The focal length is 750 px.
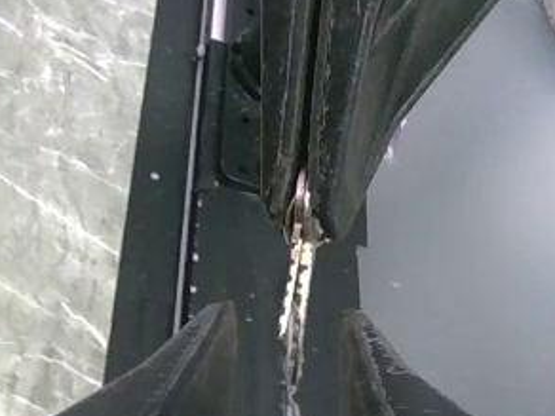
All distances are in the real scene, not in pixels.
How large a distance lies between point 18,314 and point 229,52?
9.45 inches

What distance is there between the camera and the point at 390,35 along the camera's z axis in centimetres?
14.1

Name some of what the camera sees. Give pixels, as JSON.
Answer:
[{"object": "key", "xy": [299, 274]}]

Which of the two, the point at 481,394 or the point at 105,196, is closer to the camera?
the point at 105,196

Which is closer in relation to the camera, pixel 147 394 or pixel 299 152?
pixel 147 394

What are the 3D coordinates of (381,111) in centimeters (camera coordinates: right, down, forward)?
(2.1, -1.9, 14.8)

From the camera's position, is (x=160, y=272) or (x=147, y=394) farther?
(x=160, y=272)

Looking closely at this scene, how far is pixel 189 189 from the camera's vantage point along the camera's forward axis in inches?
18.27

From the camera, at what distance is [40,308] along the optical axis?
378 millimetres

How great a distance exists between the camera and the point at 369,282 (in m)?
0.489

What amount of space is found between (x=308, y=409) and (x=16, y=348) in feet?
0.531

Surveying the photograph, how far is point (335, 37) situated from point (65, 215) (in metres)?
0.311

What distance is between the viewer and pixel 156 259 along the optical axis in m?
0.429

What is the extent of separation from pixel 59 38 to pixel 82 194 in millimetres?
109

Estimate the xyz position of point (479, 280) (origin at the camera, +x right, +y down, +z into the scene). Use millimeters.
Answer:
(150, 54, 544)

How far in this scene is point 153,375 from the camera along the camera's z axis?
10.6 centimetres

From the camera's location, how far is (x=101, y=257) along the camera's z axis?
0.408 meters

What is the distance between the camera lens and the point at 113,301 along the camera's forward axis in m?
0.399
